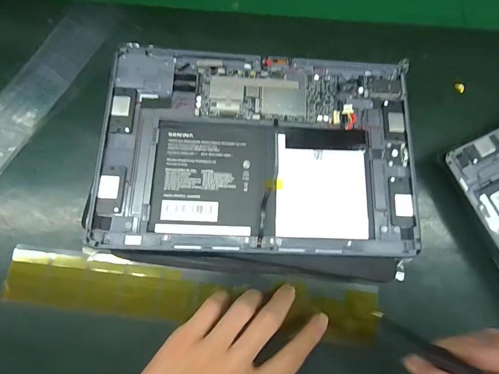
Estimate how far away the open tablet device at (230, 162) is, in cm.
27.7
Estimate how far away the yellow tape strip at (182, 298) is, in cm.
29.4
